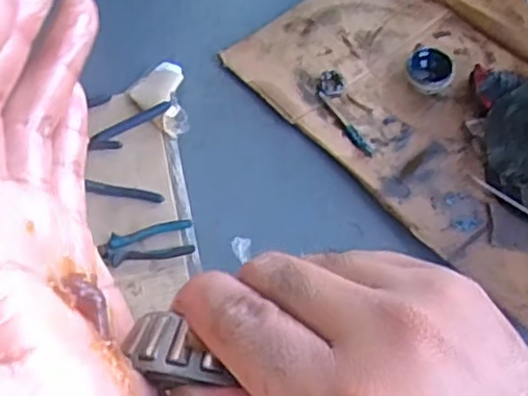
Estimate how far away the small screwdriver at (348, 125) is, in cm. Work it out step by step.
Edge pixels: (318, 94), (372, 155)
Physical size across the line of sight ≈ 11.9 cm
Apparent size = sqrt((372 - 318)^2 + (155 - 94)^2) = 81 px
Focal length ≈ 660 px
Depth = focal length * physical size / apparent size = 660 * 11.9 / 81 = 97.0 cm
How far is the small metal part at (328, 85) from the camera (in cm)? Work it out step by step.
Edge pixels: (315, 85), (344, 85)
Physical size across the line of sight ≈ 4.4 cm
Apparent size = 344 - 315 = 29 px
Depth = focal length * physical size / apparent size = 660 * 4.4 / 29 = 100.1 cm
